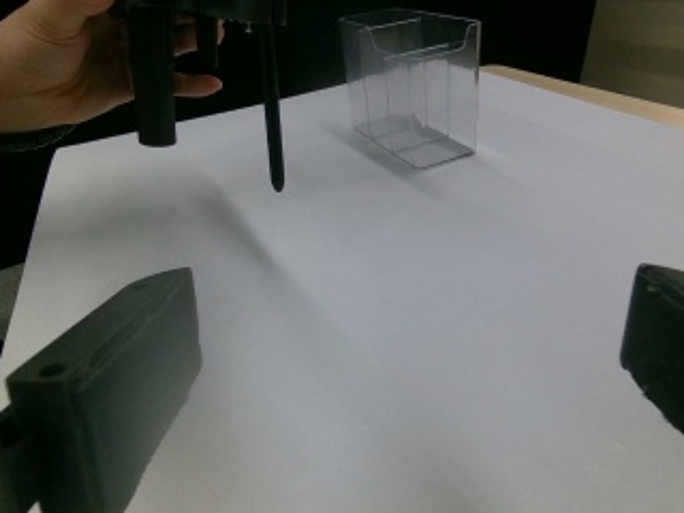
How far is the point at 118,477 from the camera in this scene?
62 mm

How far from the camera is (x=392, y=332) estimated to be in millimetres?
225

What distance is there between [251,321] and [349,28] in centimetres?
26.5

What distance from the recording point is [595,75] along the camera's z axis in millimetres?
1440

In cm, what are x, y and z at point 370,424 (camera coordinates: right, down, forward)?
(1.2, 6.7, 18.5)

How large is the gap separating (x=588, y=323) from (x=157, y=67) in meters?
0.28

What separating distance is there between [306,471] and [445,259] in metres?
0.14

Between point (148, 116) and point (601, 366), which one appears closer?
point (601, 366)

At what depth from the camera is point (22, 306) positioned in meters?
0.29

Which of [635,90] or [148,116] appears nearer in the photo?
[148,116]

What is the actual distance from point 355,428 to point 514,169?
0.24 meters

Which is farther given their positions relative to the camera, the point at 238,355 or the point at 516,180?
the point at 516,180

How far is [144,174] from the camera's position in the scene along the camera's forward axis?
0.43m

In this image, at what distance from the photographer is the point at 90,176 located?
446mm

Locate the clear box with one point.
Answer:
(411, 86)

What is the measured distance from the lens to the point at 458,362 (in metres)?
0.20

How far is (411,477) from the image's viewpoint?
0.537ft

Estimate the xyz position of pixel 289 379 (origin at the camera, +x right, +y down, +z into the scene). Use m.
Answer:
(-0.023, 0.056, 0.211)
